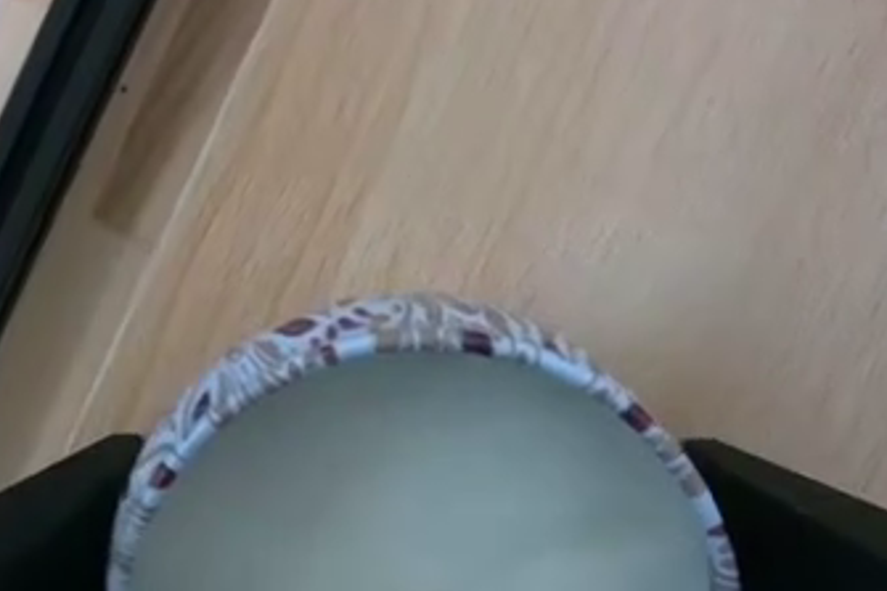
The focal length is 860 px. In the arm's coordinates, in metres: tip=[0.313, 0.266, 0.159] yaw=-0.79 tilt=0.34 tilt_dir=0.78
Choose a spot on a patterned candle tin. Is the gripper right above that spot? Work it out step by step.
Patterned candle tin: pixel (417, 568)
Where the gripper would land: (417, 471)
Gap right in the image ~ -0.002 m
Gap up in the image ~ -0.004 m
Image right, in the arm's axes = (cos(yaw), sin(yaw)) = (cos(-0.79), sin(-0.79)) = (0.704, -0.710)
Image up, in the arm's axes = (-sin(yaw), cos(yaw)) = (0.710, 0.704)
Move = gap right * image right + gap up * image up = -0.002 * (0.704, -0.710) + (-0.004) * (0.710, 0.704) = (-0.004, -0.001) m
Target = tip + move = (0.313, 0.266) + (-0.004, -0.001) = (0.309, 0.265) m
Distance to move = sqrt((-0.004)**2 + (-0.001)**2) = 0.004 m
Lined up (within 0.02 m)? 0.004 < 0.02, so yes
